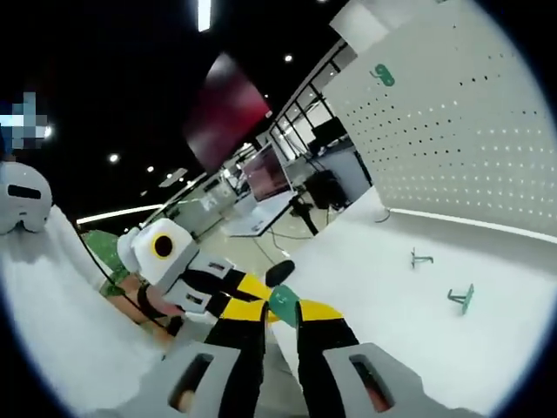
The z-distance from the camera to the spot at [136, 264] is 6 in.
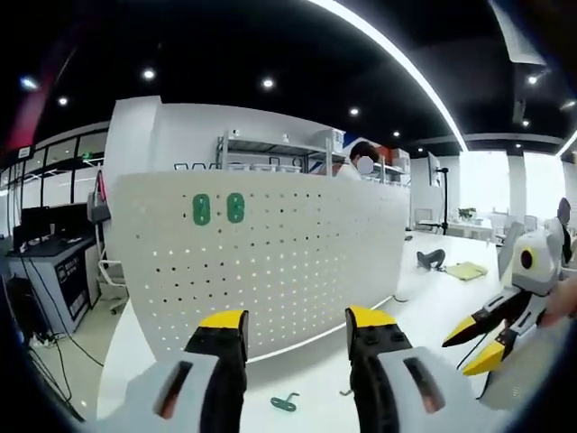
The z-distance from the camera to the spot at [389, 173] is 164 in.
